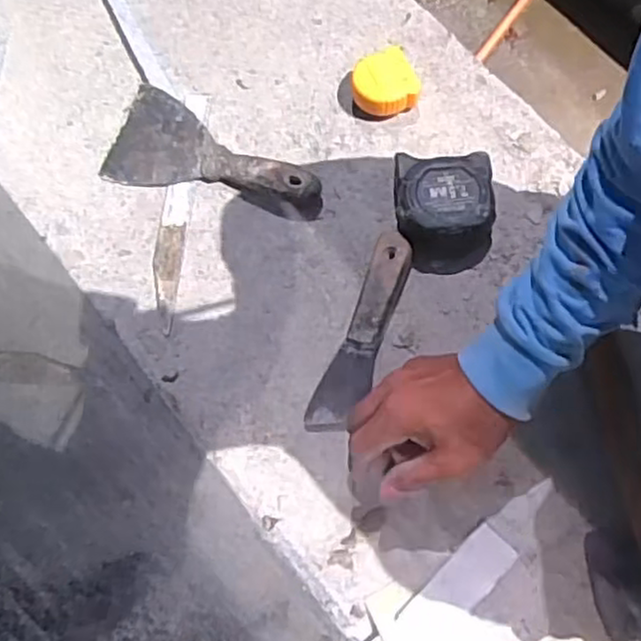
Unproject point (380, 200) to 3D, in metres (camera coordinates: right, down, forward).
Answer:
(0.055, -0.110, 0.628)

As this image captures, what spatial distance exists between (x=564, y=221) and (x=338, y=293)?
24.1 cm

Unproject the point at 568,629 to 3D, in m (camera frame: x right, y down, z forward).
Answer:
(0.187, 0.232, 0.529)

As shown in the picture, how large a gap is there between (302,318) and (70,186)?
0.839 feet

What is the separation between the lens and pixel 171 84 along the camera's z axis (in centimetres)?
67.8

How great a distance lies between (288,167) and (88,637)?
0.461 meters

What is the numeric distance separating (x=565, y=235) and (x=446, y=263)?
0.646 ft

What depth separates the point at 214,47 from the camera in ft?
2.246

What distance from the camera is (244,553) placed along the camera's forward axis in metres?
0.570

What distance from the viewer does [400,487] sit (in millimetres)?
493

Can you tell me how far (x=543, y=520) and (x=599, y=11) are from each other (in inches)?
50.09

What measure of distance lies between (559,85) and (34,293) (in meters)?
1.175

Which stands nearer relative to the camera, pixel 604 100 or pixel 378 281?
pixel 378 281

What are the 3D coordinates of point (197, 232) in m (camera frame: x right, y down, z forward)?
(-0.110, -0.081, 0.640)

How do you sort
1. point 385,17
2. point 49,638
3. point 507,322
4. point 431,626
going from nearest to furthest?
point 49,638
point 507,322
point 431,626
point 385,17

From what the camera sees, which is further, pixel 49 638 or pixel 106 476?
pixel 106 476

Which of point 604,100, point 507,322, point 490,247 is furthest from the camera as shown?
point 604,100

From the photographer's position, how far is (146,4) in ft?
2.319

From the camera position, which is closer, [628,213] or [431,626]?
[628,213]

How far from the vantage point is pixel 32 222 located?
659 millimetres

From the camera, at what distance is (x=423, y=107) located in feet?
2.117

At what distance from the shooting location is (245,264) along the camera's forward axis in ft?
2.060

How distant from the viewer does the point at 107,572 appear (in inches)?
21.85
